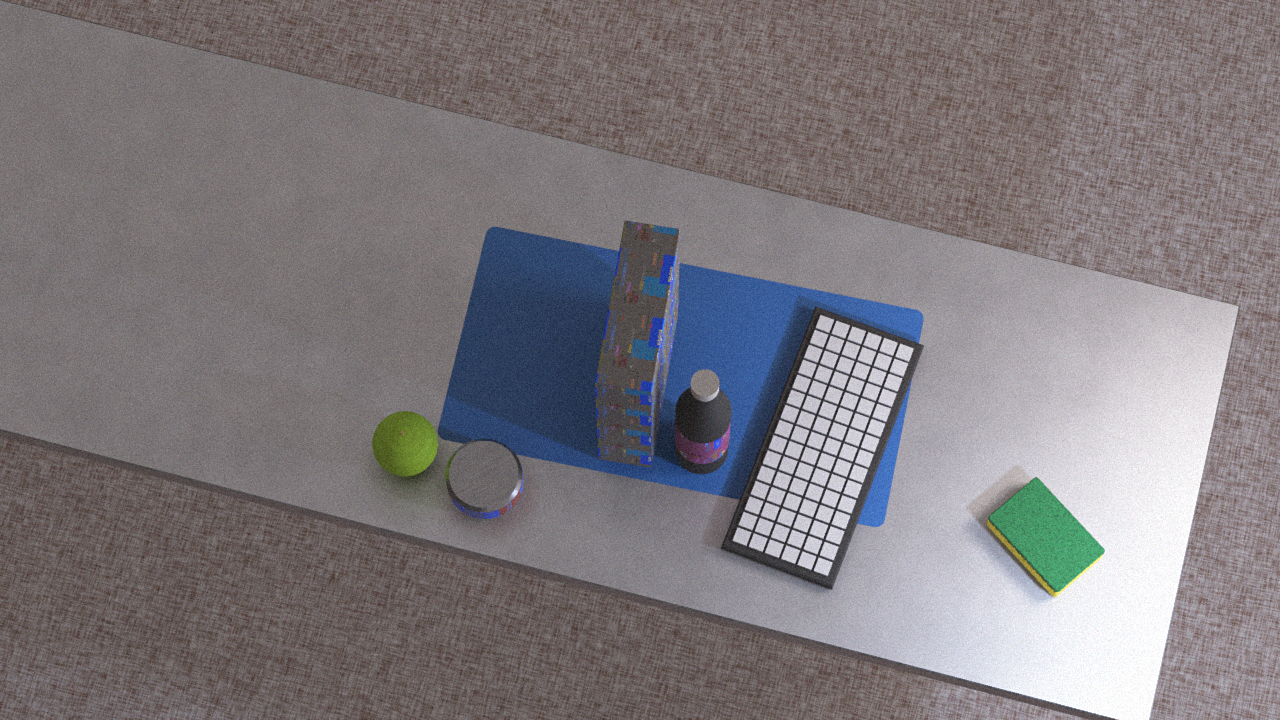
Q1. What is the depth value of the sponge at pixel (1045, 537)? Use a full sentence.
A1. The scene depth at the sponge at pixel (1045, 537) is 339 cm.

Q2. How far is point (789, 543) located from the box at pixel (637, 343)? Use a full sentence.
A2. Measured point to point, point (789, 543) and the box at pixel (637, 343) are 33 cm apart.

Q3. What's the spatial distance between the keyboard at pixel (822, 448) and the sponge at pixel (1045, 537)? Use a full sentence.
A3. A straight line from the keyboard at pixel (822, 448) to the sponge at pixel (1045, 537) would be 26 cm long.

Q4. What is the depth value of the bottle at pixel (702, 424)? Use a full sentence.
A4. The depth of the bottle at pixel (702, 424) is 330 cm.

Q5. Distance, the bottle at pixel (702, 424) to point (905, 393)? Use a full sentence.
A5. The distance from the bottle at pixel (702, 424) to point (905, 393) is 28 cm.

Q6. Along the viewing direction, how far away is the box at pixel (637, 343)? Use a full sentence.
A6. Along the camera's viewing axis, the box at pixel (637, 343) is 321 cm out.

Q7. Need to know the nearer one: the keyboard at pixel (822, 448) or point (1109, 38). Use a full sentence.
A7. Comparing the keyboard at pixel (822, 448) with point (1109, 38), the nearer to the camera is the keyboard at pixel (822, 448).

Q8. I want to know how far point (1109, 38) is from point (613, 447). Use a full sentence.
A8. The Euclidean distance from point (1109, 38) to point (613, 447) measures 151 cm.

